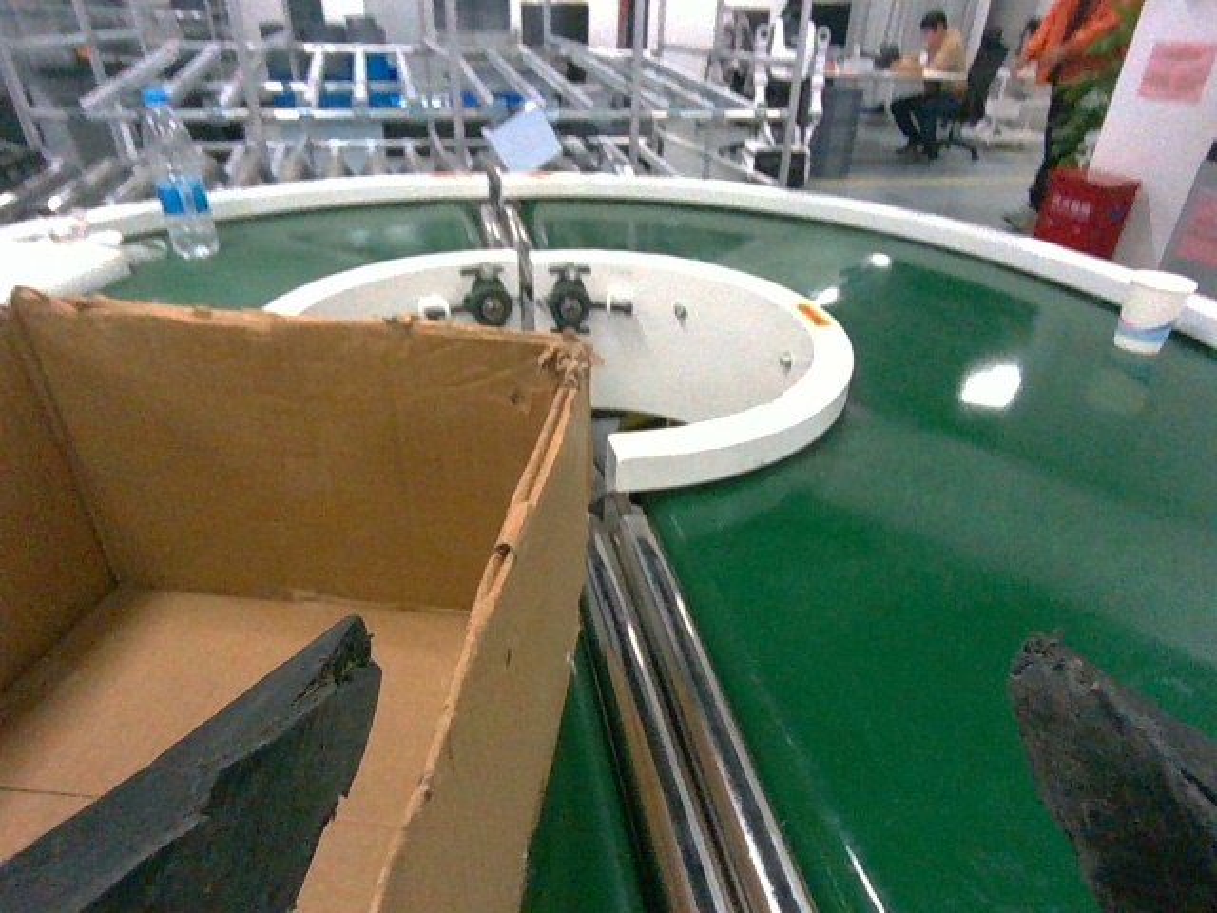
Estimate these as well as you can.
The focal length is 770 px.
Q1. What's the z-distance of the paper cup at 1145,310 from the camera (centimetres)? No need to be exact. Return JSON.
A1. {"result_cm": 92}

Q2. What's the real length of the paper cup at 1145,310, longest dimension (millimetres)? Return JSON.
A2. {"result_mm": 106}

